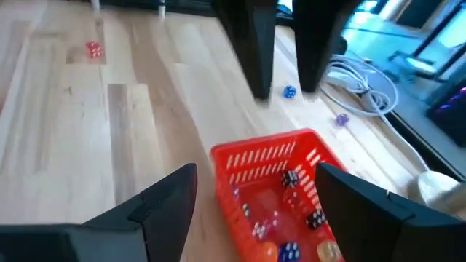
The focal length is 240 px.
(1) How much more forward travel do the fingers need to be level with the blue die located at 288,251, in centimeters? No need to be exact.
Solution: 5 centimetres.
(2) need to line up on the tiny red die located at 92,46, how much each way
Measure in centimeters. No need to be exact.
Solution: 21 centimetres left / 5 centimetres up.
(3) Going 14 centimetres along the direction the fingers point: short of the tiny red die located at 92,46 still?
Solution: Yes.
(4) The blue die located at 288,251 sideways from the fingers: how far, in centimeters? No need to be exact.
Solution: 3 centimetres right.
(5) Looking at the wrist camera feed, what's the up/down separation between the blue die located at 288,251 and the gripper's pointing line, in centimeters? No need to be exact.
Solution: 10 centimetres down.
